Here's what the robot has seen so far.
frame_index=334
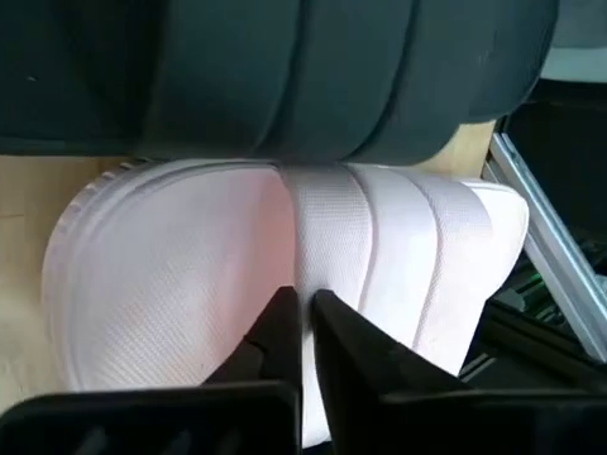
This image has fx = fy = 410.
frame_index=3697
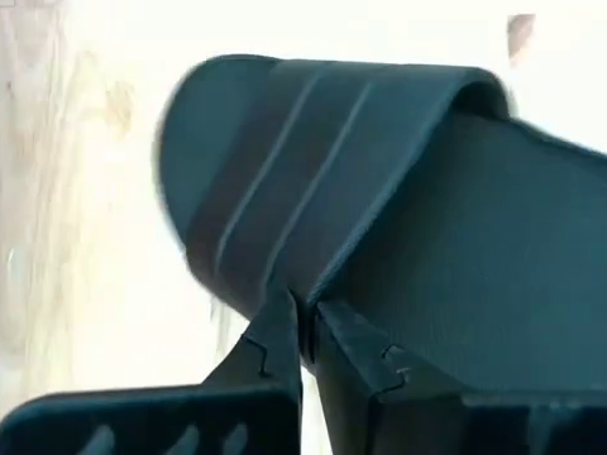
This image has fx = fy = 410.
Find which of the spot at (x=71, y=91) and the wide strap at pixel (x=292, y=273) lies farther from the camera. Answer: The spot at (x=71, y=91).
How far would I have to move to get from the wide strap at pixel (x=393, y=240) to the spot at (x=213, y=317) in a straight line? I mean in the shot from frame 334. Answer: 5.7 centimetres.
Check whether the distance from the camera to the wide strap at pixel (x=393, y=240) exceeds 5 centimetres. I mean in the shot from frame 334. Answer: Yes.
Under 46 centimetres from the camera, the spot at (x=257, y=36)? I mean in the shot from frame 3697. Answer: Yes.
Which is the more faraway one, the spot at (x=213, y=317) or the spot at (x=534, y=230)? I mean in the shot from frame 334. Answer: The spot at (x=534, y=230).
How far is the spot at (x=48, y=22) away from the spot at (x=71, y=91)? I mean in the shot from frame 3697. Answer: 4.3 centimetres.
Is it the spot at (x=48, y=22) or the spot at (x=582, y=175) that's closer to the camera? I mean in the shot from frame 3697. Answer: The spot at (x=582, y=175).
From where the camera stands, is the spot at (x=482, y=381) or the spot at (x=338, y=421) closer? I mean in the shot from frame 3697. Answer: The spot at (x=338, y=421).
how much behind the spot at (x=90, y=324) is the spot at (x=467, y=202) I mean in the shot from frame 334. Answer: 5.9 centimetres.
